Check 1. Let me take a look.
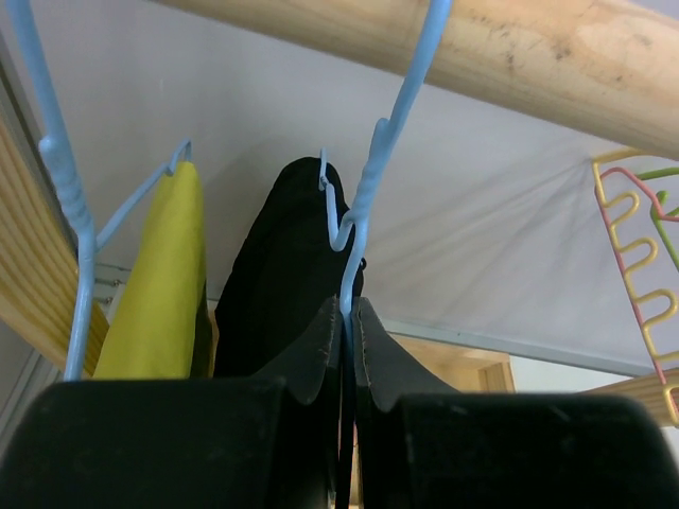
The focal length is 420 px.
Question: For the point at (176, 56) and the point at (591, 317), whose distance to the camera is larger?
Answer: point at (591, 317)

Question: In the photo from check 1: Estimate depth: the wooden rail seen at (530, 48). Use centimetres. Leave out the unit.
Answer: 8.4

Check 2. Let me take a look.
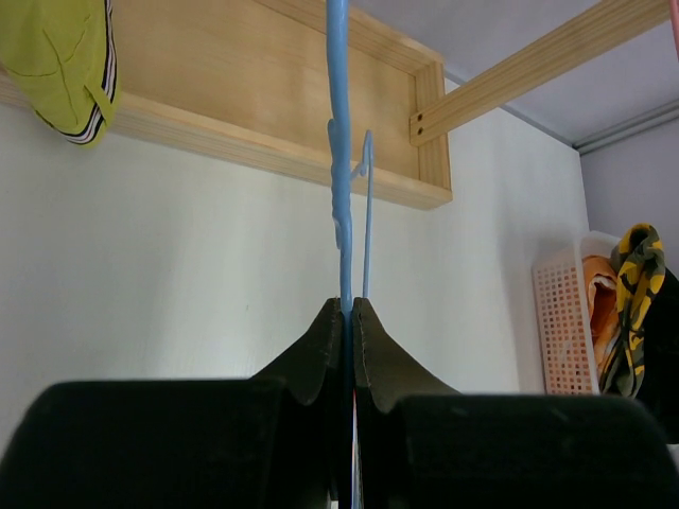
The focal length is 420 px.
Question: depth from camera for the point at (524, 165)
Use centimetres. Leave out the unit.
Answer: 79.4

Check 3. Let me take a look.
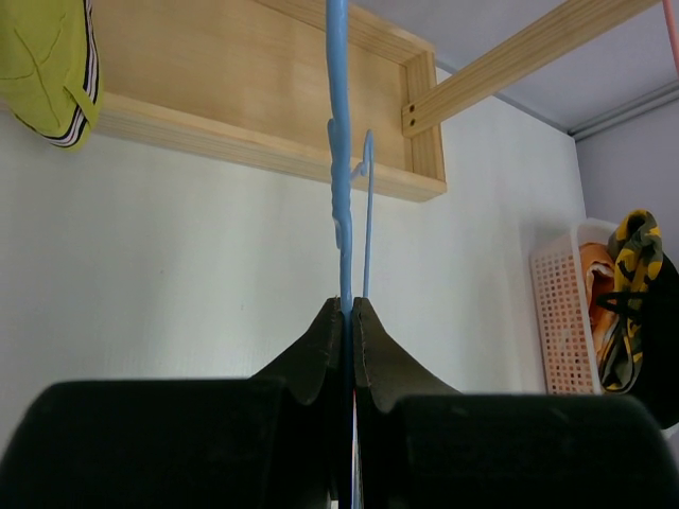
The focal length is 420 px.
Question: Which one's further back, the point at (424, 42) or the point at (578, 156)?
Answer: point at (578, 156)

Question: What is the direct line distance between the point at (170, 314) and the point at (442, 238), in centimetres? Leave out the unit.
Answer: 39.4

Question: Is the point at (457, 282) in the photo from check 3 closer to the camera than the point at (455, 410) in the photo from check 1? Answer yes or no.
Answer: no

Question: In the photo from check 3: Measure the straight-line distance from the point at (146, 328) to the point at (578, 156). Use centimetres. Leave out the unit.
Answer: 97.7

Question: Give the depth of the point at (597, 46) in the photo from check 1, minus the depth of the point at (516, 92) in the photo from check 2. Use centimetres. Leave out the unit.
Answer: -39.3

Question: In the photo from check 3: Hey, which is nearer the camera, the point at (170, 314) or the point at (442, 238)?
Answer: point at (170, 314)

